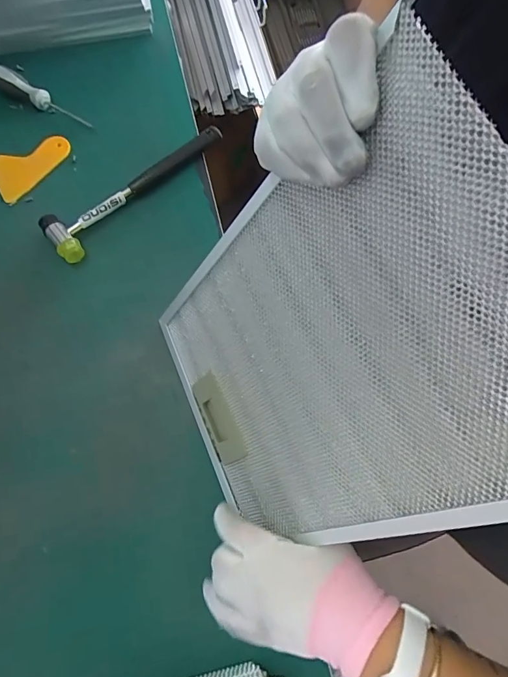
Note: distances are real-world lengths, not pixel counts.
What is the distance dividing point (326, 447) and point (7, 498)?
0.348 meters

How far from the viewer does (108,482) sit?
43.2 cm

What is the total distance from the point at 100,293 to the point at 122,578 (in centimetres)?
31.1

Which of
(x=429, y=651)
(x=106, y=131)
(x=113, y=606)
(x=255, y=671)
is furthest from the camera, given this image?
(x=106, y=131)

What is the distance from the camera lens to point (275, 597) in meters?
0.306

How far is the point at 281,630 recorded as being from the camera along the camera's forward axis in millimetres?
299

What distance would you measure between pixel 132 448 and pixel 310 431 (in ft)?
0.741

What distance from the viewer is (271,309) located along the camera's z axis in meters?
0.313

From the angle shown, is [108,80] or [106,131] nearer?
[108,80]

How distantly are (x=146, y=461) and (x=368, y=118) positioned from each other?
1.260 ft

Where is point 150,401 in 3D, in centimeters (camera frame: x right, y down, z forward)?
(-11.5, 6.9, 43.6)

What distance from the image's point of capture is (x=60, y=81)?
2.002ft

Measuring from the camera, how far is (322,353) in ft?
0.948

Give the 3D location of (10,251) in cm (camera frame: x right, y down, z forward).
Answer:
(-29.7, -10.6, 48.0)

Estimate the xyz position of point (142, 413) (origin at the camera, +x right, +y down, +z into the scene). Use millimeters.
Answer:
(-123, 83, 437)

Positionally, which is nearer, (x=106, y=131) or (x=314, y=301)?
(x=314, y=301)

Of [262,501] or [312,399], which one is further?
[262,501]

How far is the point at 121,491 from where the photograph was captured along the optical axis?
43.2 cm

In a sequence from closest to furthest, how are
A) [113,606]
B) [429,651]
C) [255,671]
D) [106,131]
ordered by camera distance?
[429,651], [255,671], [113,606], [106,131]

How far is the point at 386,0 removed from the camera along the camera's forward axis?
1.206ft

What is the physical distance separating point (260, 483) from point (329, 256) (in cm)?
21.2

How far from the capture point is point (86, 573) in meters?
0.404

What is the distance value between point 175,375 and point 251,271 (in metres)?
0.170
